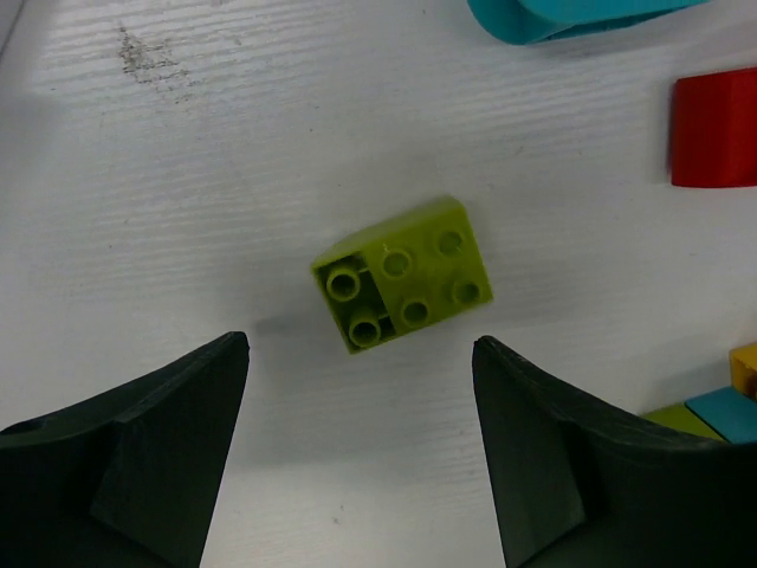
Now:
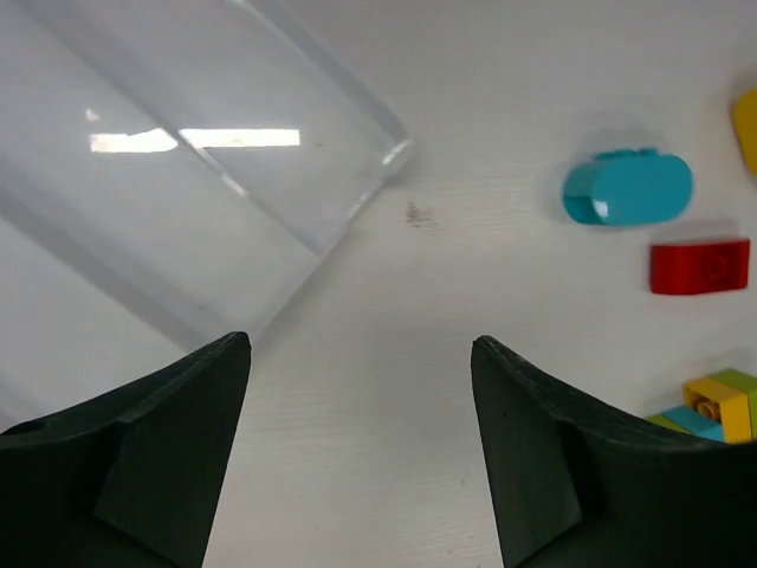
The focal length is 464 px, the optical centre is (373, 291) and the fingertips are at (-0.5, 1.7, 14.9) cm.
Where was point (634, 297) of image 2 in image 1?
[641, 195]
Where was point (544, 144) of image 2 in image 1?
out of view
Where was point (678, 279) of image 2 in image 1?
[724, 153]
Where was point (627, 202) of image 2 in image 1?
out of view
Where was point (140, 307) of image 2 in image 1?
out of view
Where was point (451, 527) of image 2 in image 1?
out of view
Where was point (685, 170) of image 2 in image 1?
out of view
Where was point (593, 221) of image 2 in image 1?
[527, 37]
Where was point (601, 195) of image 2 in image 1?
out of view
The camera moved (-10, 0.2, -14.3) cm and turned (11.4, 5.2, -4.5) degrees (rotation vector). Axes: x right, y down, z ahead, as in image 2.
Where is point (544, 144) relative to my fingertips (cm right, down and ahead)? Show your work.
Same point in image 1: out of view, so can't triangulate
Depth ≈ 27.2 cm
Right of the camera = (x − centre x) × depth / focal length = (544 − 373) × 27.2 / 464 = 10.0 cm
Down from the camera = (y − centre y) × depth / focal length = (144 − 291) × 27.2 / 464 = -8.6 cm
From the fingertips = (right, down, depth) − fingertips = (10.0, -8.6, 27.2) − (-0.5, 1.7, 14.9) = (10.5, -10.3, 12.3) cm
Would closing now pinch that exact spot? no
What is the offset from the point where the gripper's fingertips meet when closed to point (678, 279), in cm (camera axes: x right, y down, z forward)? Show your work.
Same point in image 1: (724, 153)
Lens distortion: too large to triangulate
Depth ≈ 28.3 cm
Right of the camera ≈ 18.8 cm
Down from the camera ≈ -0.7 cm
From the fingertips = (right, down, depth) − fingertips = (18.8, -0.7, 28.3) − (-0.5, 1.7, 14.9) = (19.3, -2.4, 13.4) cm
Would closing now pinch that exact spot? no
